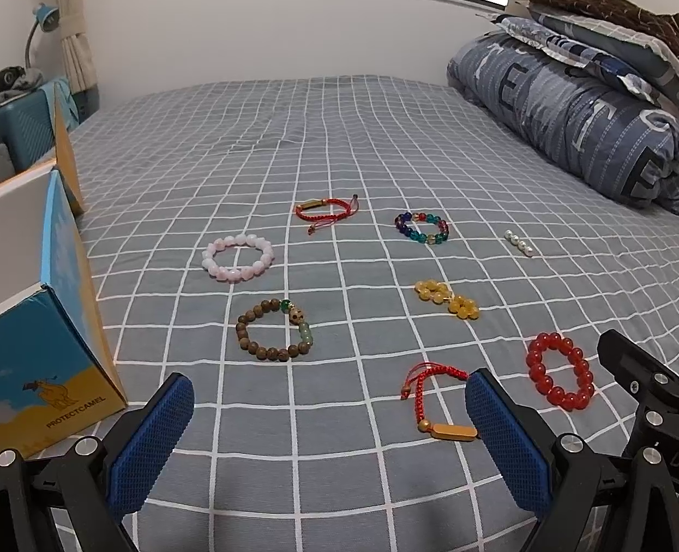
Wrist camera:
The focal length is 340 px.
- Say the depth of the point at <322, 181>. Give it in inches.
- about 19.4 inches
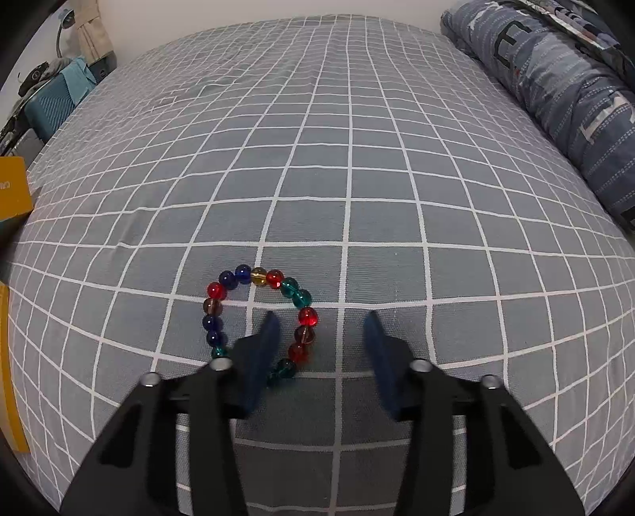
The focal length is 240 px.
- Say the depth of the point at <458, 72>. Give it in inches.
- about 15.7 inches
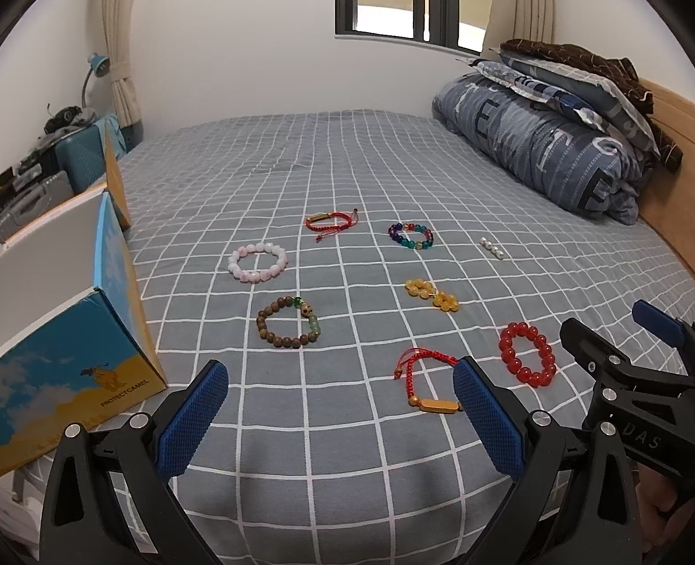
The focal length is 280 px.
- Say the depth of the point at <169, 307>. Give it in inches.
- about 10.1 inches
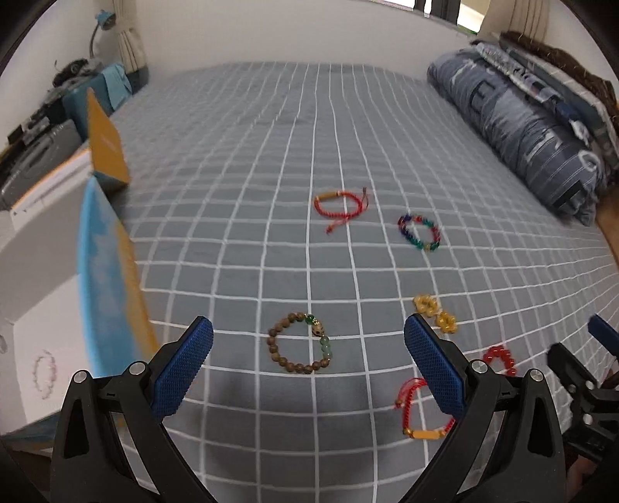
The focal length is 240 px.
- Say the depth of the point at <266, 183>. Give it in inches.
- about 13.8 inches
